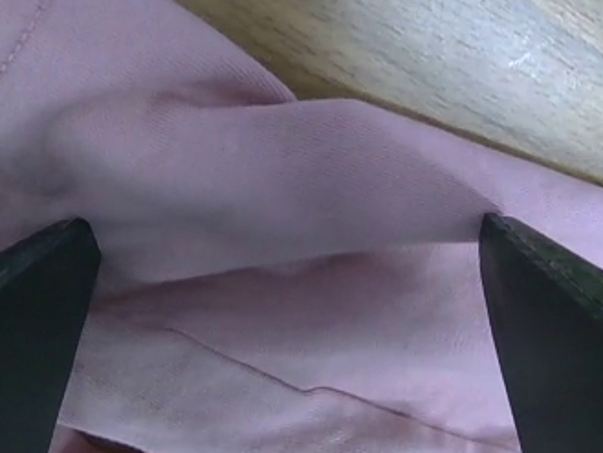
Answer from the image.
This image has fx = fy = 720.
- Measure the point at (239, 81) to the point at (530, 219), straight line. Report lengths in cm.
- 7.6 centimetres
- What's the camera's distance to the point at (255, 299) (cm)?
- 16.7 centimetres
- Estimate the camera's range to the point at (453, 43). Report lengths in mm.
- 149 millimetres
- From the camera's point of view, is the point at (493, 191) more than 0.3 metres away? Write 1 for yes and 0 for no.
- 0
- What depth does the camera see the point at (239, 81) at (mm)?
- 142 millimetres
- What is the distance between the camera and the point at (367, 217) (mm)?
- 159 millimetres
